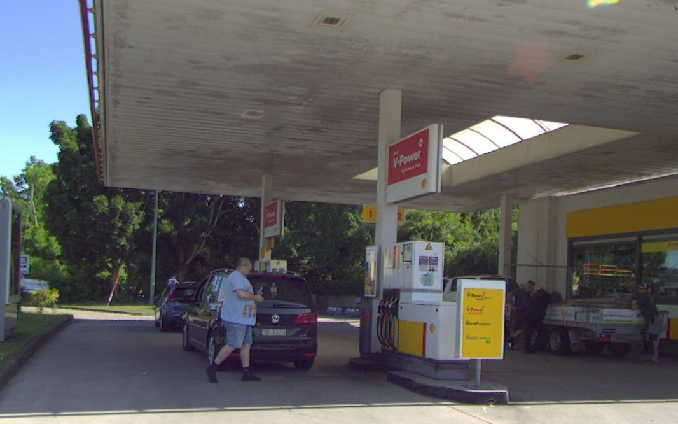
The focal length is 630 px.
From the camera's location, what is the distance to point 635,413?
7612 millimetres

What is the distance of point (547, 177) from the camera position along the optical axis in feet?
67.5

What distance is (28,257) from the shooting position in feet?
138

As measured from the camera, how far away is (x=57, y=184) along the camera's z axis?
35.4 m

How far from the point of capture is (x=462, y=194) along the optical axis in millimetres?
24149

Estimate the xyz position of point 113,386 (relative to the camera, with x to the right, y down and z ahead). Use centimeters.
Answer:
(-292, 215, 766)

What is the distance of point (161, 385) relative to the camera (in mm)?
7846

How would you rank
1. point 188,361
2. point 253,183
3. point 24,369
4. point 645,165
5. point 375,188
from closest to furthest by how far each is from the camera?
point 24,369 < point 188,361 < point 375,188 < point 645,165 < point 253,183

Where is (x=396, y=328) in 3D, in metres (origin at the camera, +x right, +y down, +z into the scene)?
(0.89, 1.78, 9.98)

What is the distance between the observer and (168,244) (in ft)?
136

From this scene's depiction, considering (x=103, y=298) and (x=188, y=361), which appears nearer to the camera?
(x=188, y=361)

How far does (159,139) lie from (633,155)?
11966 millimetres

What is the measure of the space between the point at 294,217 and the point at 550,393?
32.1 meters

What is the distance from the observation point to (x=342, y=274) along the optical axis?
1581 inches

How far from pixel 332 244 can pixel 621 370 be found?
26042mm

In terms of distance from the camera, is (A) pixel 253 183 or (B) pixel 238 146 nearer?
(B) pixel 238 146

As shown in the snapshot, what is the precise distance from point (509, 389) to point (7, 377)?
693 centimetres

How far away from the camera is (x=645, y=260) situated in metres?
23.0

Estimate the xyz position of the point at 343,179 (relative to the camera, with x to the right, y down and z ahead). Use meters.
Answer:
(0.07, -1.05, 21.49)

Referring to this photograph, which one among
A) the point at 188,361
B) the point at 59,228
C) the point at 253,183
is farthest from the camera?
the point at 59,228

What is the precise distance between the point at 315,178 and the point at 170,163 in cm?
497

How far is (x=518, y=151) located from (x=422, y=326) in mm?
10108

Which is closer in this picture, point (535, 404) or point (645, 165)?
point (535, 404)
